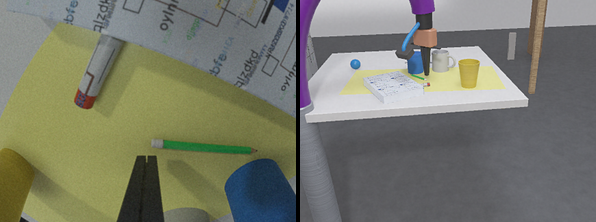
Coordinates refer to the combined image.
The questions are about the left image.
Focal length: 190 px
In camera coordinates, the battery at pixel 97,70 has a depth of 0.104 m.
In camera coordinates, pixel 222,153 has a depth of 0.148 m.
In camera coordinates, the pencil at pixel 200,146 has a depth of 0.137 m.
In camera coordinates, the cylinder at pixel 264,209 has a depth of 0.107 m.
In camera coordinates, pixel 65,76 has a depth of 0.121 m.
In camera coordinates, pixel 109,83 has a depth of 0.122 m.
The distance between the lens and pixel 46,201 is 0.203 m.
